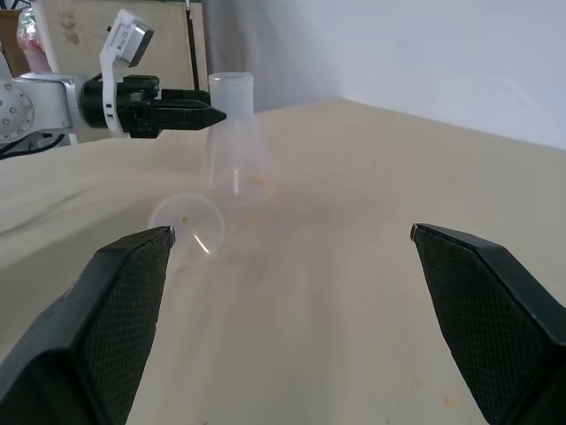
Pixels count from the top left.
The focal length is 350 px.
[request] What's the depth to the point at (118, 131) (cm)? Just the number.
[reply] 32
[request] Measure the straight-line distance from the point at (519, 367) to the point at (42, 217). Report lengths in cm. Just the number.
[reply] 41
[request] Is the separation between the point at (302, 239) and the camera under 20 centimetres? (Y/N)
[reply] N
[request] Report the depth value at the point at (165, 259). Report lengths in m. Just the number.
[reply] 0.10
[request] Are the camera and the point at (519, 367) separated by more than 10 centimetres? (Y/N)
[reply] N
